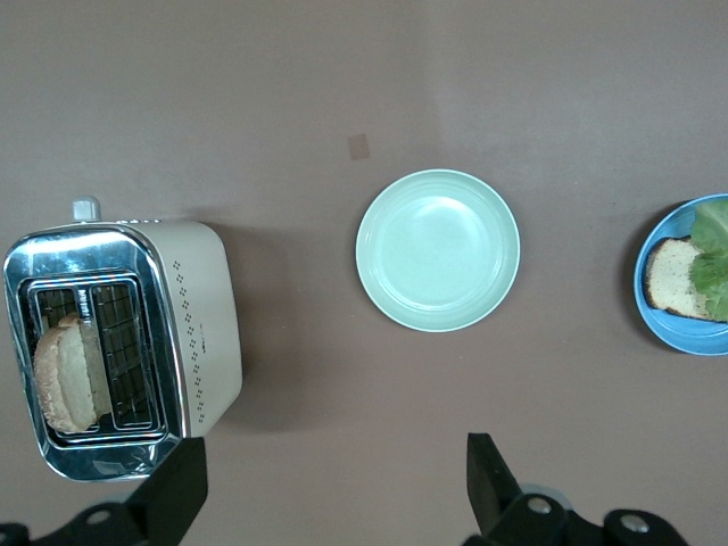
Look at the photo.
What is the position of the toaster expressed in the camera frame? Axes: x forward, y right, z down. Answer in cm.
Answer:
(39.2, -19.6, 0.3)
How many cm is the bread slice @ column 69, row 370 from the camera along each axis? The axes are x forward, y right, z down; give signed x, y, z.
Answer:
(37.9, -25.8, 8.0)
